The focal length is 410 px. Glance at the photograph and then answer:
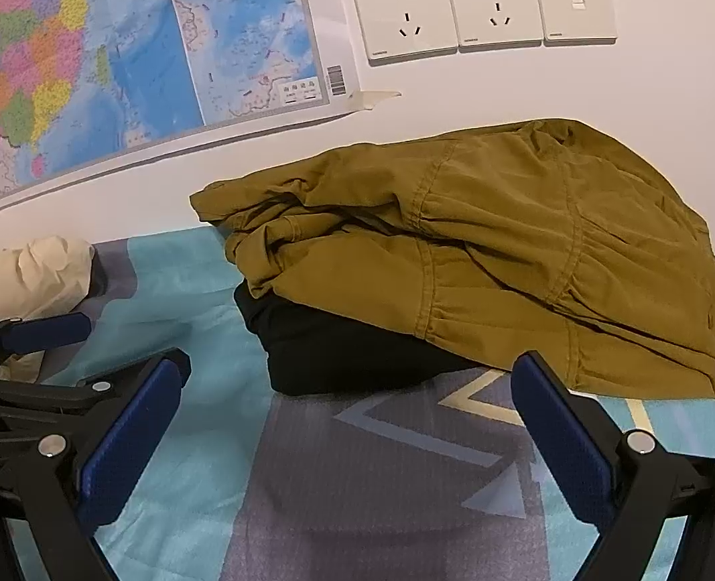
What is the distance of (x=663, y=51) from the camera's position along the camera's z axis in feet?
0.98

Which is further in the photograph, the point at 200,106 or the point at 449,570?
the point at 200,106

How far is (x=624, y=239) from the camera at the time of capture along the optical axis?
27.0 centimetres

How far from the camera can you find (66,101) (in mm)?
361

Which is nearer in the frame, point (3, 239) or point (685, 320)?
point (685, 320)

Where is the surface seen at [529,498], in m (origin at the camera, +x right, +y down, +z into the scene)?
(0.092, 0.113, 0.187)

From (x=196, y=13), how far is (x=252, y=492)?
0.41 meters

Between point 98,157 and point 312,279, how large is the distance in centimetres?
32.9

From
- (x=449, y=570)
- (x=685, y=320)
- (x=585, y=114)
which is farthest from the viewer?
(x=585, y=114)

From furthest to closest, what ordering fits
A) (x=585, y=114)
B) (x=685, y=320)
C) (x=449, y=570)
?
(x=585, y=114) → (x=685, y=320) → (x=449, y=570)

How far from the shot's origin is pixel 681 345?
237mm

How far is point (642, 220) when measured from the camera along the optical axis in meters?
0.28

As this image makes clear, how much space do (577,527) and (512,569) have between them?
4.1cm

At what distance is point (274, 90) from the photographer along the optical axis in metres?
0.36

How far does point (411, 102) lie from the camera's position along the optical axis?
370mm

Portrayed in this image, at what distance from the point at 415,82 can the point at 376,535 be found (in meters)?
0.37

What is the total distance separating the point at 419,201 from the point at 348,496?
0.666 ft

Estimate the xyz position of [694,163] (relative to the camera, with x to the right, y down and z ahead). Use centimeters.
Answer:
(41.9, -14.1, 36.3)

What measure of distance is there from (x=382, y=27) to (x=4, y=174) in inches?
21.70

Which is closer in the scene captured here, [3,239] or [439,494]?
[439,494]

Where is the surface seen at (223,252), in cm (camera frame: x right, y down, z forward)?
(-14.7, -4.0, 43.3)

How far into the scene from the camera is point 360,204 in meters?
0.31

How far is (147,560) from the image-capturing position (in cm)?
17.1
